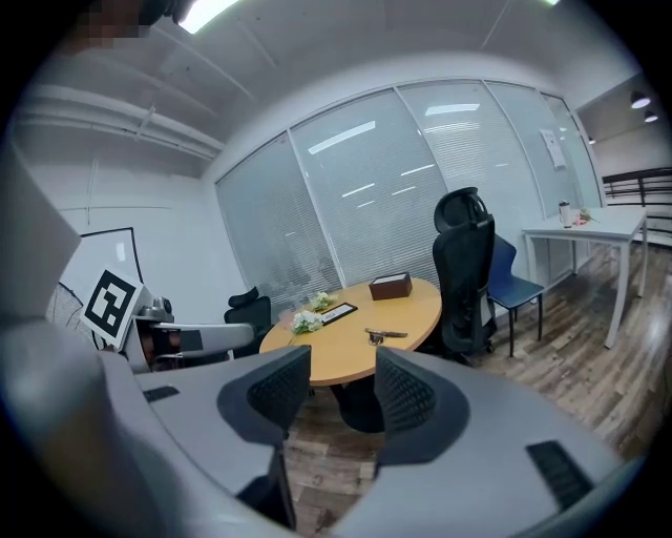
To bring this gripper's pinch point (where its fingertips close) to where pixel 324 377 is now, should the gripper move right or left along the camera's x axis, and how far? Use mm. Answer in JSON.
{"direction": "left", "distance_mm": 33}

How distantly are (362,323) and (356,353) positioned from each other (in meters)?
0.193

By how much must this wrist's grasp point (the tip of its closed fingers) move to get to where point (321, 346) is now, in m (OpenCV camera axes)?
(-0.059, 0.244, 0.464)

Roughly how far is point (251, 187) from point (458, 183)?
1923 millimetres

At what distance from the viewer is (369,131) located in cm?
109.3

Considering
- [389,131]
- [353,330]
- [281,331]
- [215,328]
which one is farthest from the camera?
[389,131]

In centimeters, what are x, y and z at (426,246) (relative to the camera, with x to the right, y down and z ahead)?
(70.1, -17.9, 116.7)

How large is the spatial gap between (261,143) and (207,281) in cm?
152.1

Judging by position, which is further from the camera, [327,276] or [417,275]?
[327,276]

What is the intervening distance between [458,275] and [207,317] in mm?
1985

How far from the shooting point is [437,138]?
3.194 feet

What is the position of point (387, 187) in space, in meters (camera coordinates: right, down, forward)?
(0.390, -0.649, 1.155)

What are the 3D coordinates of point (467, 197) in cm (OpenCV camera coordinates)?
(54.4, -30.4, 52.7)

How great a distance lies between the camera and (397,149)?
1.075 metres

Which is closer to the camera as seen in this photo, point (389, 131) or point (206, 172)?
point (389, 131)

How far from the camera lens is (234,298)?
57.01 inches

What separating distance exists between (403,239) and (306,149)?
1182 mm

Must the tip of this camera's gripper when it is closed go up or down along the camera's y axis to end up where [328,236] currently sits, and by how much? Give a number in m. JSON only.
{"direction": "up", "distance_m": 0.326}

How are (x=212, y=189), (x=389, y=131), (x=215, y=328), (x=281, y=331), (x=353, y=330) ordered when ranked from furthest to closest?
(x=212, y=189) → (x=389, y=131) → (x=281, y=331) → (x=353, y=330) → (x=215, y=328)

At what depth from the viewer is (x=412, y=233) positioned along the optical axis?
1.179 m

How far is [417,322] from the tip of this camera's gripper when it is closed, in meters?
0.506

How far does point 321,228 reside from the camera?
1.333 metres

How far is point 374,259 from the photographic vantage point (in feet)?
4.218

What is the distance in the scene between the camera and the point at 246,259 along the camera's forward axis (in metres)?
1.592

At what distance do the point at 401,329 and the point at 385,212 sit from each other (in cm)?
96.7

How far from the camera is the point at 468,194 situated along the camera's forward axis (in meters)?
0.521
